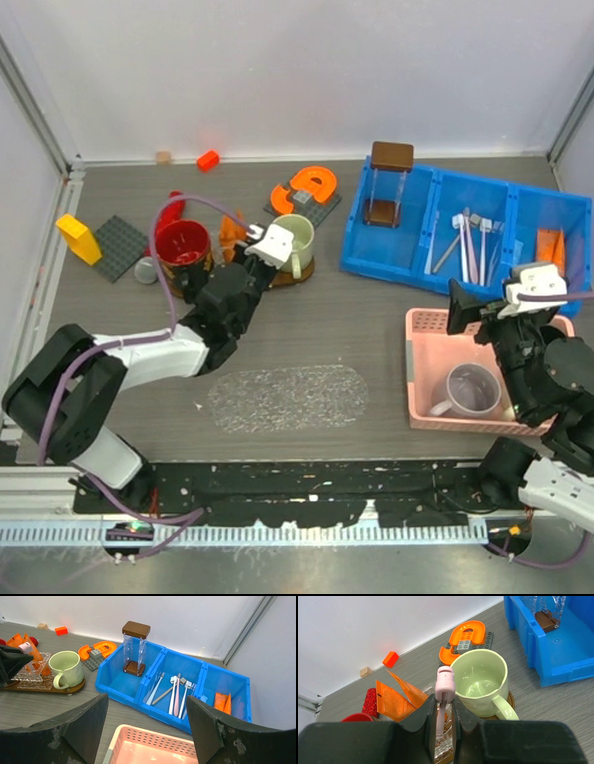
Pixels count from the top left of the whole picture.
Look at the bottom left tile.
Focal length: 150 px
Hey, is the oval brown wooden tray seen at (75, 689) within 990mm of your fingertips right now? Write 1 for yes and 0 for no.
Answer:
1
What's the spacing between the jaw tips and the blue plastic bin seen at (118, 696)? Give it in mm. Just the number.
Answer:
334
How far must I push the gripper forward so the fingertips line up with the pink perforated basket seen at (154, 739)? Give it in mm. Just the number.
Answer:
48
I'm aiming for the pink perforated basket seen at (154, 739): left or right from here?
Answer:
right
